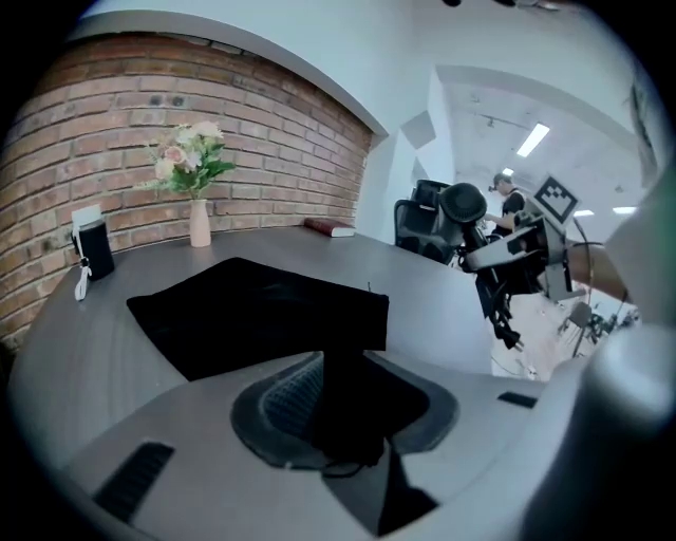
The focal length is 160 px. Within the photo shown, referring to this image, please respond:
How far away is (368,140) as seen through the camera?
2.943ft

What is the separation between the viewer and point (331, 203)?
0.905 meters

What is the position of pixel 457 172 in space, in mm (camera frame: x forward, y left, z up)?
(3659, -3526, 2935)

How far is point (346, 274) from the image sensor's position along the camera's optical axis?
37.5cm

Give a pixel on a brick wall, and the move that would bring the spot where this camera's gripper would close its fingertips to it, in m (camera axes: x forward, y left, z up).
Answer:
(265, 138), offset (0.367, 0.294, 0.563)

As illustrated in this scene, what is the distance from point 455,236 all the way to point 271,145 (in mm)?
701

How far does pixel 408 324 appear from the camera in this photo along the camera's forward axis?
24.4cm

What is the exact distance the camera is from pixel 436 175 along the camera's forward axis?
6.339ft

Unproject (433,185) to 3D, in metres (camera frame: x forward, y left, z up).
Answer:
(0.781, -0.544, 0.496)

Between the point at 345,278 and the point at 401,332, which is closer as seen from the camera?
the point at 401,332

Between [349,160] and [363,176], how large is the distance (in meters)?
0.203

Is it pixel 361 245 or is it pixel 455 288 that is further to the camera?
pixel 361 245

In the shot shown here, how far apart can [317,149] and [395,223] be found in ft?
2.352

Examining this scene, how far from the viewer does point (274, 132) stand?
1.597 ft

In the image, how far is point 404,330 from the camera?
231 millimetres

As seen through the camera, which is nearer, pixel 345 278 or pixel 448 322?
pixel 448 322

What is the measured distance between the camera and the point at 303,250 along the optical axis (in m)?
0.465

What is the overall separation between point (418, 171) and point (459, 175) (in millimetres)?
3814
